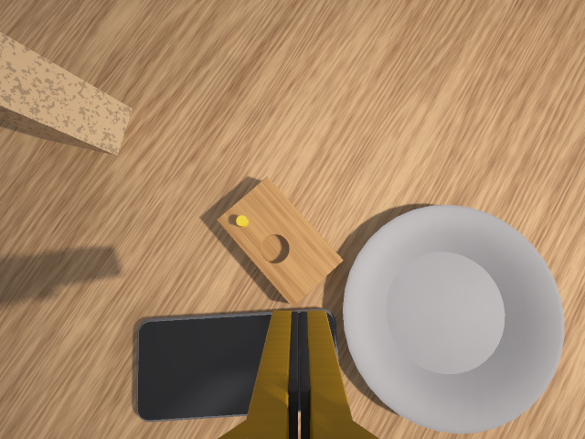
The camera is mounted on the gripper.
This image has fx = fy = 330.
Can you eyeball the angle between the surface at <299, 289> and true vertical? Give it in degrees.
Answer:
90°
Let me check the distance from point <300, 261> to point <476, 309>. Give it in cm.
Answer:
15 cm
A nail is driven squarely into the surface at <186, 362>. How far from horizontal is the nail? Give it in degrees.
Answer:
90°
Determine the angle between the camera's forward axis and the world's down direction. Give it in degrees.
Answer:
8°
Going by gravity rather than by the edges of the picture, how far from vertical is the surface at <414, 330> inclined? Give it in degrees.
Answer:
90°
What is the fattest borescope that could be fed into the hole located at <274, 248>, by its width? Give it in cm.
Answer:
2 cm
